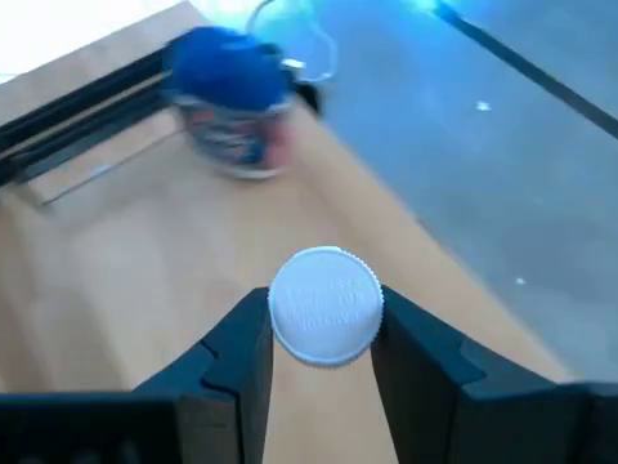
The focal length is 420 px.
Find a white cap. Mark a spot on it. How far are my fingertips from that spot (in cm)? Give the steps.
Where the fingertips would meet: at (325, 304), depth ~ 10.9 cm
White cap: at (325, 298), depth ~ 9.4 cm
Forward = object depth - fingertip depth = 9.4 - 10.9 = -1.5 cm
Right of the fingertips ~ -0.1 cm
Down from the fingertips ~ -0.4 cm
Distance = sqrt(forward**2 + right**2 + down**2) = sqrt((-1.5)**2 + (-0.1)**2 + (-0.4)**2) = 1.6 cm
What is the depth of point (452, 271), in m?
0.244
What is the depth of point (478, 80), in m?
1.639
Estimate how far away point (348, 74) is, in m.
1.728
